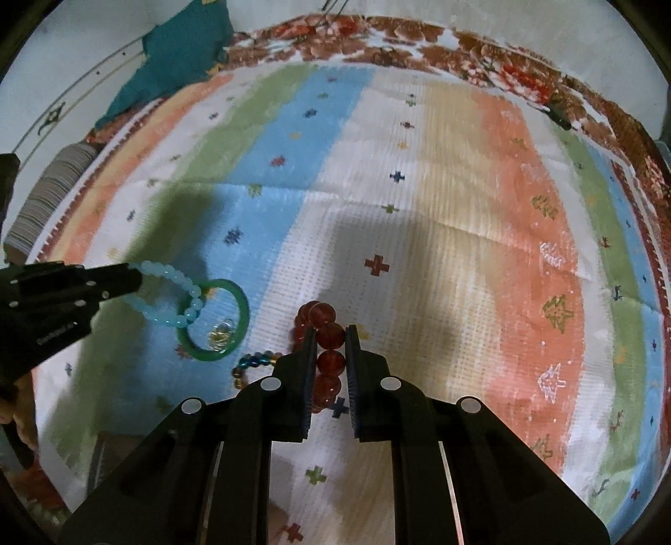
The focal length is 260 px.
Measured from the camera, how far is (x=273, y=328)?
197 millimetres

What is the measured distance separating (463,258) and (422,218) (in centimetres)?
5.3

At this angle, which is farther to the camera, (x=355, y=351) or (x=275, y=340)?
(x=275, y=340)

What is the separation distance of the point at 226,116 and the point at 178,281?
31.3 cm

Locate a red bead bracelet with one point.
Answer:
(329,336)

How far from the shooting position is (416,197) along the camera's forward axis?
0.241m

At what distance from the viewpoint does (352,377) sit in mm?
87

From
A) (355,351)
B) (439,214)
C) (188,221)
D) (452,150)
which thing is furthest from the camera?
(452,150)

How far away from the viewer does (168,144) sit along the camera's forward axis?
1.124ft

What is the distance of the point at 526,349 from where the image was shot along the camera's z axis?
0.557 ft

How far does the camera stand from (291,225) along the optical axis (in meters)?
0.237

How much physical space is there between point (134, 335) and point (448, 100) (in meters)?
0.555

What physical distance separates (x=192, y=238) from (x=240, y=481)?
0.256 metres

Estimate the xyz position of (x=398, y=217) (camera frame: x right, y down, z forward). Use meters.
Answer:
(0.059, -0.052, 0.230)

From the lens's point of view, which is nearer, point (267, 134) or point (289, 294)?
point (289, 294)

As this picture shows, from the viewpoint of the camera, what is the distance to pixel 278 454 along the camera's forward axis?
6.03 inches

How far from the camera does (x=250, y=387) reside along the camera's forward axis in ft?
0.246

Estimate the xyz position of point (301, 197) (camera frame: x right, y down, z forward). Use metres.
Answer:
(-0.034, -0.078, 0.252)
